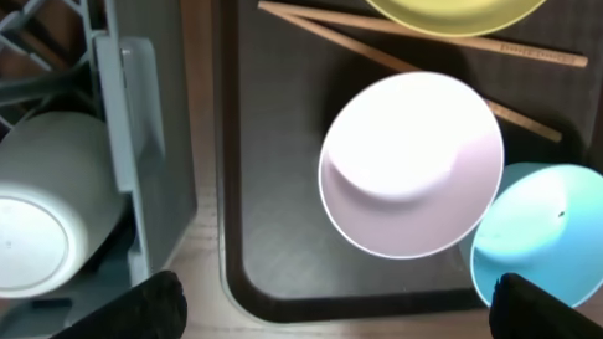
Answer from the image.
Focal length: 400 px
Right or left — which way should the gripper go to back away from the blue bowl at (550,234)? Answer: left
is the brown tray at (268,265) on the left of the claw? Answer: yes
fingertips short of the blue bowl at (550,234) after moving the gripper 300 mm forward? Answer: no
